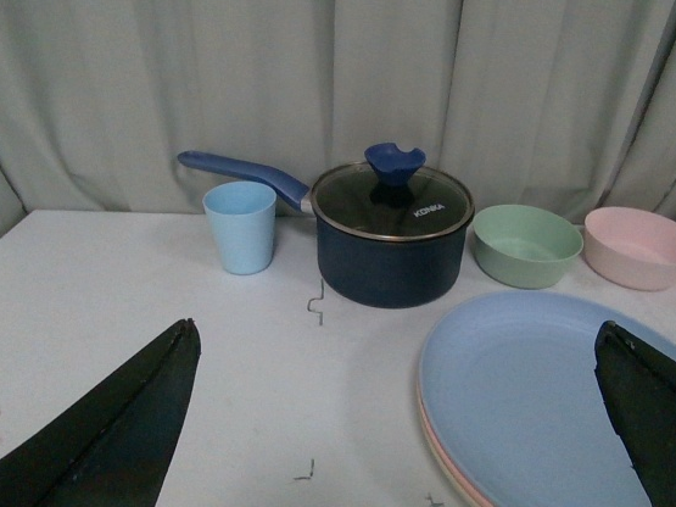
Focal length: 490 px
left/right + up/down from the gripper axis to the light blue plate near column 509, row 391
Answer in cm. 12.8 cm to the right and 25.0 cm down.
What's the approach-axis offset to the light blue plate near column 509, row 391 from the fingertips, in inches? 7.8 in.
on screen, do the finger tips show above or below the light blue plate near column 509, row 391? Above.
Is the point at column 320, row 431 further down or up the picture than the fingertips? Down.
